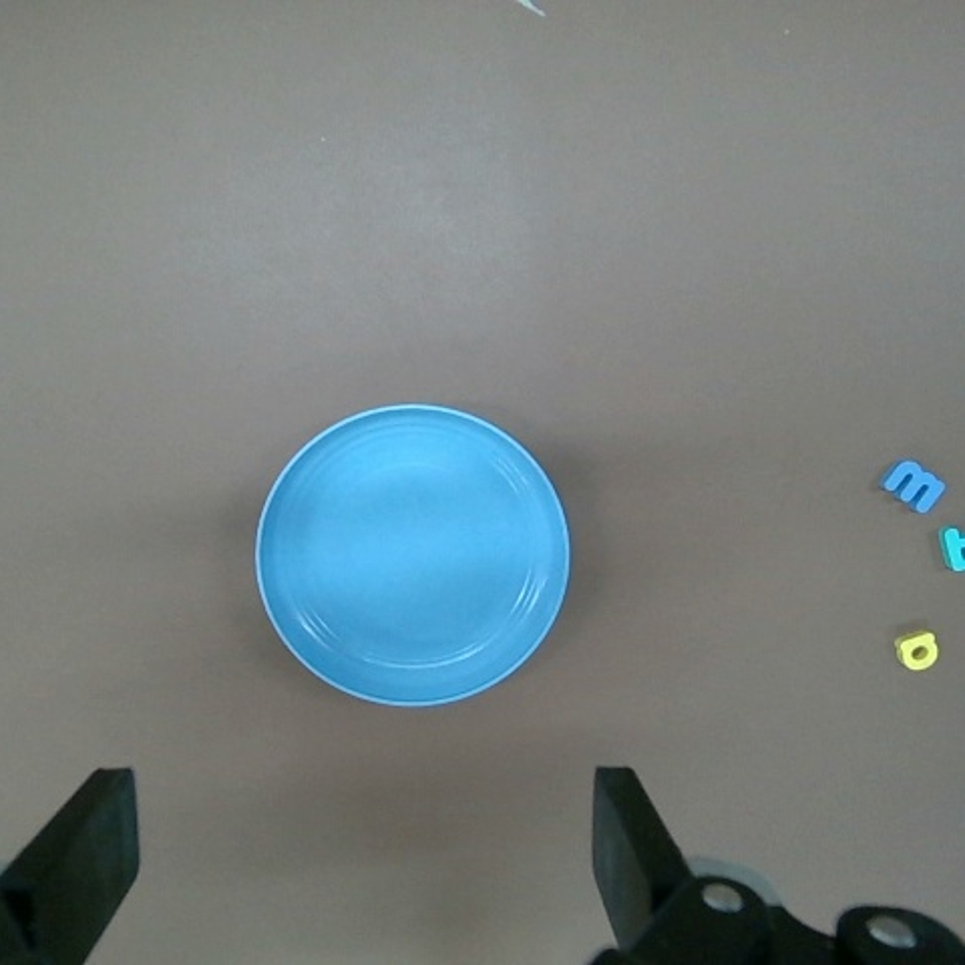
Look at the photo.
Is the blue plate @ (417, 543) leftward or rightward of the gripper?
I'm going with right.
What's the distance to the blue plate from the camera position?
Close to 0.508 m.
